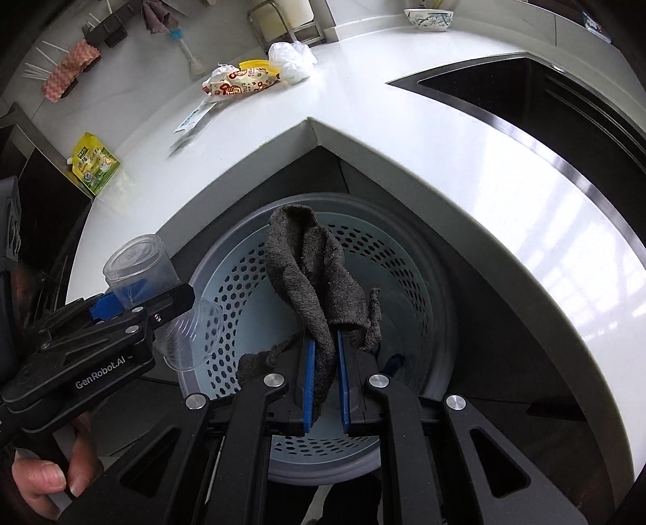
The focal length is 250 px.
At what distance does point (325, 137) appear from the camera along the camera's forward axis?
20.4cm

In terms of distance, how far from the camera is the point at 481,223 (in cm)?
10.7

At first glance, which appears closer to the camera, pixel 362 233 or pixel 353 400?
pixel 353 400

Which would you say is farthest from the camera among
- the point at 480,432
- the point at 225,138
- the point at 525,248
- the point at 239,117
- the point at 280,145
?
the point at 239,117

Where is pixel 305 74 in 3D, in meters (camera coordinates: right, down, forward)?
(-0.026, -0.269, 0.251)

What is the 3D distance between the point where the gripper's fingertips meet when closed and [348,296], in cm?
3.1

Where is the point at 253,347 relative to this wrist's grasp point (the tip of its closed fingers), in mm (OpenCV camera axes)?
(-101, 64, 202)

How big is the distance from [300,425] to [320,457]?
0.151m

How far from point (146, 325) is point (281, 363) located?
0.071m

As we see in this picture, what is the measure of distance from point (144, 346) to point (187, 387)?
0.500 feet

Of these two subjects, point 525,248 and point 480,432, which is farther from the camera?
point 525,248

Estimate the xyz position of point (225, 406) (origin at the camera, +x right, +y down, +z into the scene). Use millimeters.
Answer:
(-33, 44, 70)

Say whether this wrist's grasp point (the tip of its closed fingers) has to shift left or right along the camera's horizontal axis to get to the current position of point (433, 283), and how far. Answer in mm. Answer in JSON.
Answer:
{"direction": "right", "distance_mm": 80}

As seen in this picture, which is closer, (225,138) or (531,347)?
(531,347)

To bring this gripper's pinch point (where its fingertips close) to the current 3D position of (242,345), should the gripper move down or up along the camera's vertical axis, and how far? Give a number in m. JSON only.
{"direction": "down", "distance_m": 0.057}

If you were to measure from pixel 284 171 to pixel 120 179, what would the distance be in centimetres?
46.3

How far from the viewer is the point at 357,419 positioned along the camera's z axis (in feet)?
0.210

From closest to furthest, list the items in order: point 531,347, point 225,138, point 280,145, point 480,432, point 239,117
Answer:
point 480,432 < point 531,347 < point 280,145 < point 225,138 < point 239,117

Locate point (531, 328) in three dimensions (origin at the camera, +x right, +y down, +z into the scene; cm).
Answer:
(11.8, 3.0, 10.2)

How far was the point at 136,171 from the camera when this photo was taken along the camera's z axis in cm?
34.6

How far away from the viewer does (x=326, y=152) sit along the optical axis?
0.243 meters

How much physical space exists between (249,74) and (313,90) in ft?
0.447

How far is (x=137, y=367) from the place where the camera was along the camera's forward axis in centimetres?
7.8

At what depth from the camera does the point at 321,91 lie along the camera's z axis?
0.226m

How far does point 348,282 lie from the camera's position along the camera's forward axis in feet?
0.401

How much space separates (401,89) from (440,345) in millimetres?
235

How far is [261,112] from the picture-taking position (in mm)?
246
